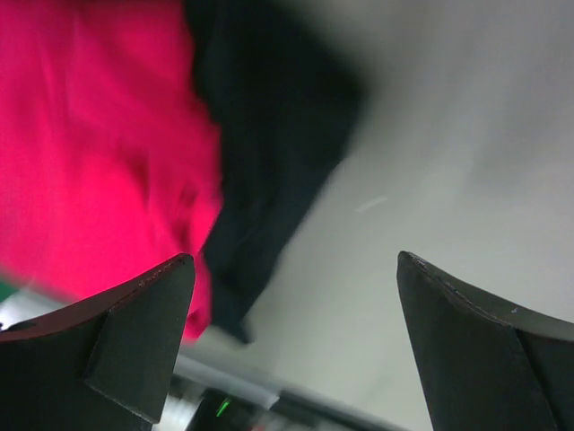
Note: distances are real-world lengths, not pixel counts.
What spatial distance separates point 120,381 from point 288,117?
121 millimetres

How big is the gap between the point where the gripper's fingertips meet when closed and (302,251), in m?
0.089

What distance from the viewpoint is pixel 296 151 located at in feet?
0.555

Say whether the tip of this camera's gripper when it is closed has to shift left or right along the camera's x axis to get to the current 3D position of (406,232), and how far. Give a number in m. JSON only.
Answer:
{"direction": "right", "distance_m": 0.066}

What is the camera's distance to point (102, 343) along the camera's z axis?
8.0cm

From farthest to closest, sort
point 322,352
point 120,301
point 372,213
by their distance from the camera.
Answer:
point 322,352 → point 372,213 → point 120,301

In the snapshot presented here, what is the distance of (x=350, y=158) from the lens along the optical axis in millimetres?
188

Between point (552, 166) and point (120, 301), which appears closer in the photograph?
point (120, 301)

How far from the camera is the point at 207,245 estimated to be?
197mm

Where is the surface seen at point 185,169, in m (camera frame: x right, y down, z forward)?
(-0.052, -0.023, 0.171)

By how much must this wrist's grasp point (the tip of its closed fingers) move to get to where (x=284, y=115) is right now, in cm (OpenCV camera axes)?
(-0.4, -6.5, 1.0)

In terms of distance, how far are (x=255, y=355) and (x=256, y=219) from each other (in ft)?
0.644

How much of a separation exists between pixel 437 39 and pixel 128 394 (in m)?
0.168

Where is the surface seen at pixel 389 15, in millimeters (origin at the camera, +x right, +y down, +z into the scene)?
(41, -84, 145)

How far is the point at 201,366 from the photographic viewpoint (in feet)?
1.271

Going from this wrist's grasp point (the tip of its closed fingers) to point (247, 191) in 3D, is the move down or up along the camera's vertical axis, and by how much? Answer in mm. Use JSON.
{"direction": "up", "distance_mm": 31}

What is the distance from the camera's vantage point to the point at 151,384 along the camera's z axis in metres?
0.106

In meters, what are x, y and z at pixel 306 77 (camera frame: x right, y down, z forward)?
(0.006, -0.061, 0.153)

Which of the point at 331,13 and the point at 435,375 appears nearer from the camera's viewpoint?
the point at 435,375

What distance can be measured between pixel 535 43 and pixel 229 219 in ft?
0.508

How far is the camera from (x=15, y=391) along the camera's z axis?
2.31 inches

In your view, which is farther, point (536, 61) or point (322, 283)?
point (322, 283)

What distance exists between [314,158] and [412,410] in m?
0.254

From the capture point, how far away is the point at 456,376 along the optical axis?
9.4 centimetres

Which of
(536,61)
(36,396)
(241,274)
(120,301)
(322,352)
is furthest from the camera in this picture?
(322,352)

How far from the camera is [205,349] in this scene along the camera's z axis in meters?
0.361

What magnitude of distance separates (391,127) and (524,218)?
0.268ft
